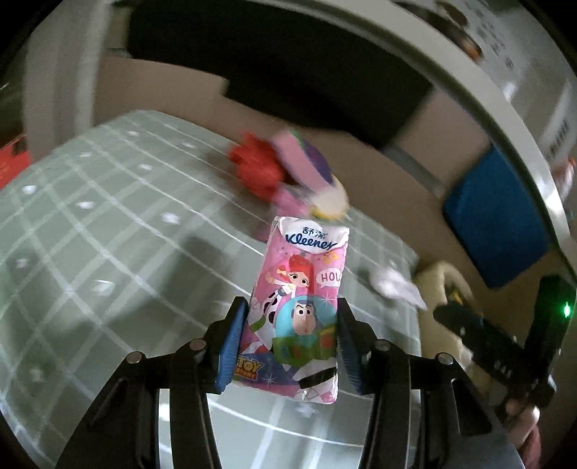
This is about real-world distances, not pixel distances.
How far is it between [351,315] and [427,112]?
1.108 feet

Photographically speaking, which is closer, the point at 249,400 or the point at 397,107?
the point at 249,400

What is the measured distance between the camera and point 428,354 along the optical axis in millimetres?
257

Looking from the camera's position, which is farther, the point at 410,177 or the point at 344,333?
the point at 410,177

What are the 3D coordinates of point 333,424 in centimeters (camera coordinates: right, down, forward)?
(3.6, 14.9, 13.5)

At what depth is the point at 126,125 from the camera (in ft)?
0.88

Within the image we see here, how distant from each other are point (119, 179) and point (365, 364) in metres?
0.29

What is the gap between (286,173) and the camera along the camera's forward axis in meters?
0.26

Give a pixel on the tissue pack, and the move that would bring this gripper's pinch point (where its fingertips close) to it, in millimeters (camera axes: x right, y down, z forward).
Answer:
(301, 307), offset (6, -3, -24)

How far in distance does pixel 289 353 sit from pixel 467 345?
158mm

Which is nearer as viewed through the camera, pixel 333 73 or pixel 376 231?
pixel 333 73

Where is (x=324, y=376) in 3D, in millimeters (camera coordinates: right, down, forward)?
(16, 61, 87)

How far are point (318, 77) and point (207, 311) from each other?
328mm

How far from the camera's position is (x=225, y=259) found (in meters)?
0.20

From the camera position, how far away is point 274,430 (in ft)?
0.38

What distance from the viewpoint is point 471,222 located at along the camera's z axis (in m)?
0.32

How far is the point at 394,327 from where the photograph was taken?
9.51 inches

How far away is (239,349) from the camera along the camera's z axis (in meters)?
0.10
